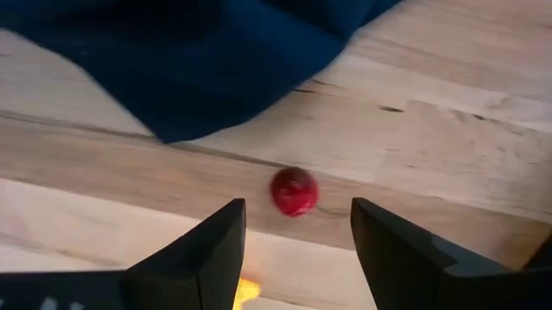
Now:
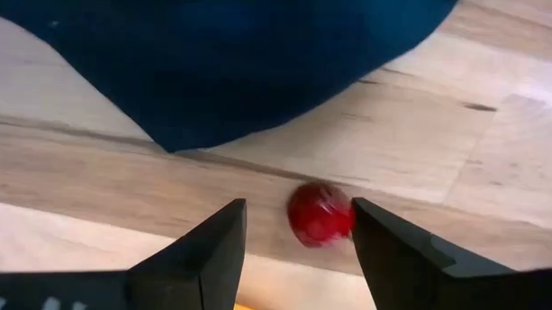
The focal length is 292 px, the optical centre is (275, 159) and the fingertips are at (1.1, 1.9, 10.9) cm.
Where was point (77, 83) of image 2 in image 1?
[92, 91]
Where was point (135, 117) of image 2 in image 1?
[141, 117]
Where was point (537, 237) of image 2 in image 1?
[449, 209]
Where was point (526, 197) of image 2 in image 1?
[435, 178]
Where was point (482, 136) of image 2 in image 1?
[395, 131]
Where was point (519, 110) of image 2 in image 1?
[418, 111]
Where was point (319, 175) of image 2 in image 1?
[278, 161]
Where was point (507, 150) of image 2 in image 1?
[416, 142]
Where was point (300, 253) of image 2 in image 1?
[278, 226]
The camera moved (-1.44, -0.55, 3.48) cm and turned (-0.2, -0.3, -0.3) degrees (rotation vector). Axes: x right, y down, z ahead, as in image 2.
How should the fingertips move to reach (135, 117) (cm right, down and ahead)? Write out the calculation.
Match in image 1: (141, 117)
Lens distortion: small
Corrected for the turn = (141, 117) rotated by (0.2, 0.3, 0.3) degrees = (143, 115)
Parallax in x = 143 - 135 = 8 px, too small to triangulate
Depth by eye ≈ 9.1 cm
Right of the camera = (x - centre x) · depth / focal length = (135 - 275) · 9.1 / 292 = -4.4 cm
Down from the camera = (y - centre y) · depth / focal length = (117 - 159) · 9.1 / 292 = -1.3 cm
Offset = (right, down, depth) - fingertips = (-4.4, -1.3, 9.1) - (1.1, 1.9, 10.9) = (-5.5, -3.2, -1.8) cm
Is that point where the fingertips would close? no
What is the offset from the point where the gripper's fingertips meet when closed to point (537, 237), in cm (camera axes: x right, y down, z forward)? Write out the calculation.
Match in image 1: (449, 209)
Lens distortion: small
Corrected for the turn = (449, 209) rotated by (0.2, 0.3, 0.3) degrees = (451, 209)
Parallax in x = 451 - 537 = -86 px
Pixels from centre = 451 - 275 = 176 px
Depth = (focal length · move right - pixels from centre · move ahead) / parallax = (292 · (-1.44) - 176 · 3.48) / (-86) = (-420.48 - 612.48) / (-86) = -1032.96 / (-86) = 12.0 cm
Right of the camera ≈ 10.9 cm
Down from the camera ≈ 3.3 cm
Offset = (right, down, depth) - fingertips = (10.9, 3.3, 12.0) - (1.1, 1.9, 10.9) = (9.8, 1.4, 1.1) cm
Is that point where the fingertips would close? no
